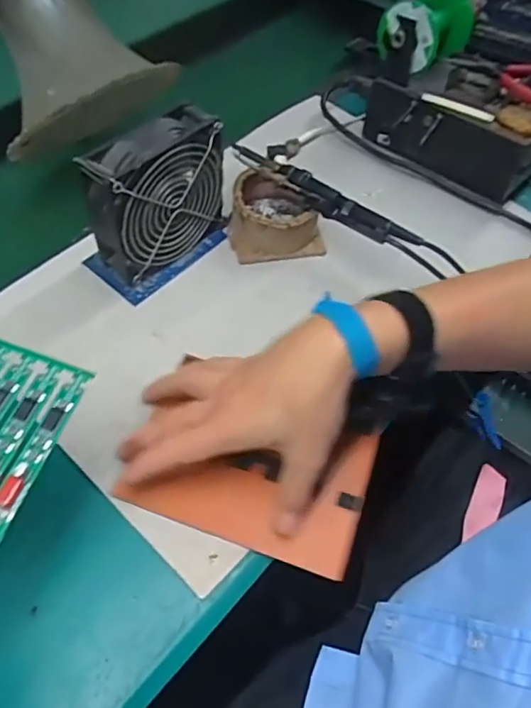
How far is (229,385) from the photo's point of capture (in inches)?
14.88

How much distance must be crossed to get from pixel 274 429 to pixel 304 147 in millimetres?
375

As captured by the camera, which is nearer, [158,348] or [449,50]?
[158,348]

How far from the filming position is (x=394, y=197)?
60.6cm

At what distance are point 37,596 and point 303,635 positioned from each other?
0.303 m

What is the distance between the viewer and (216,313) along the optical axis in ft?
1.644

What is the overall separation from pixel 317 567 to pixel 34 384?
21.9 cm

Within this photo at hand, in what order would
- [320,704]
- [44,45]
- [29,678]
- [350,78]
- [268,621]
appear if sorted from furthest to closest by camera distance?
1. [350,78]
2. [268,621]
3. [320,704]
4. [44,45]
5. [29,678]

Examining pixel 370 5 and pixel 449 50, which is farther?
pixel 370 5

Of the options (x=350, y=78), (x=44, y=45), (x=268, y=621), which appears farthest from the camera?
(x=350, y=78)

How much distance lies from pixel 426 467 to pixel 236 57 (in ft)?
1.986

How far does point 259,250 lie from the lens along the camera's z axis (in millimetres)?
528

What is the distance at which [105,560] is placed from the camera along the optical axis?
38.3cm

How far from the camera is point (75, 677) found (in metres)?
0.346

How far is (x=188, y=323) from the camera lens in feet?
1.611

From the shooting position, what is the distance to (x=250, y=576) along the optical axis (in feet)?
1.256

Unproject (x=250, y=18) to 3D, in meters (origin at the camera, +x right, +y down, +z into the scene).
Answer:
(-0.026, -0.576, 0.963)

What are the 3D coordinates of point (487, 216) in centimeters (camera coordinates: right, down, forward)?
(23.0, -14.3, 58.2)

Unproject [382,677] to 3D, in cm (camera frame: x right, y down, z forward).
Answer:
(9.2, 25.3, 43.7)

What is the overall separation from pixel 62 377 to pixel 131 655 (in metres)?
0.180

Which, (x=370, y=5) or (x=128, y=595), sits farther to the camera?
(x=370, y=5)

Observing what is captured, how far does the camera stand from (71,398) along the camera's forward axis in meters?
0.338

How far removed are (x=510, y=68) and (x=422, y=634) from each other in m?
0.545
